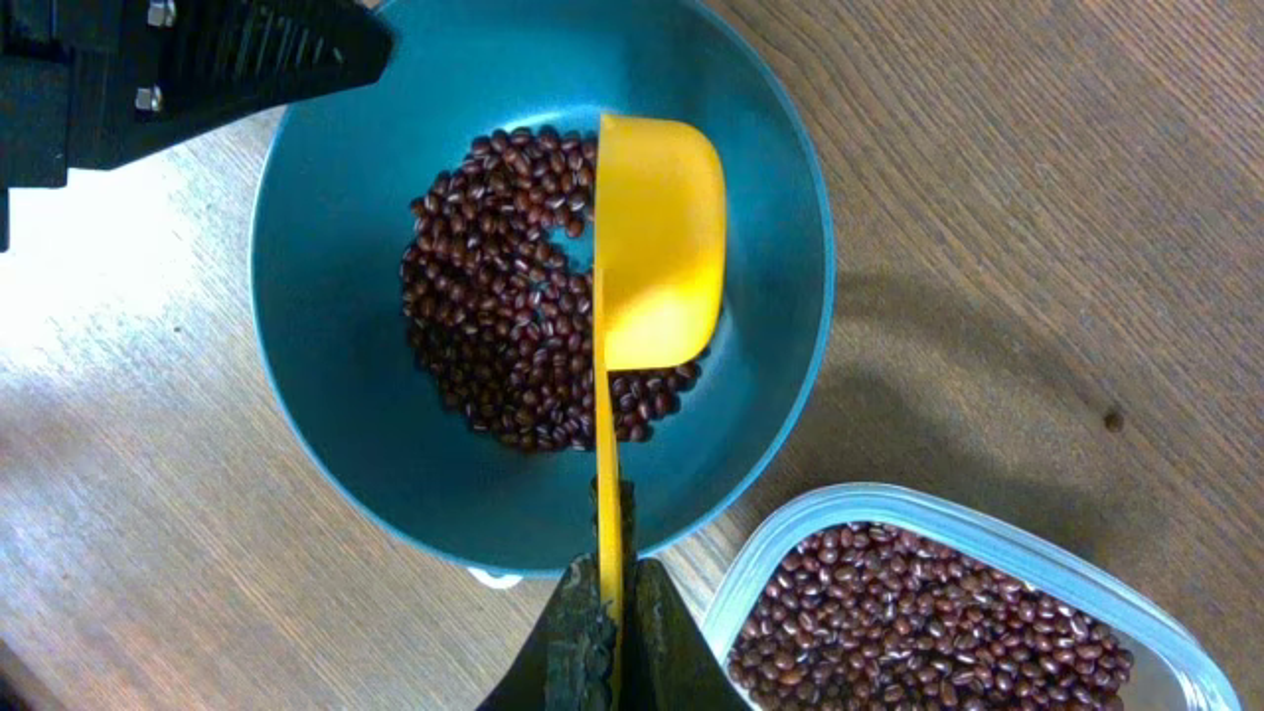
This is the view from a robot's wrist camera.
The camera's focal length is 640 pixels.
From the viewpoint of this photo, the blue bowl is 21.1 centimeters away.
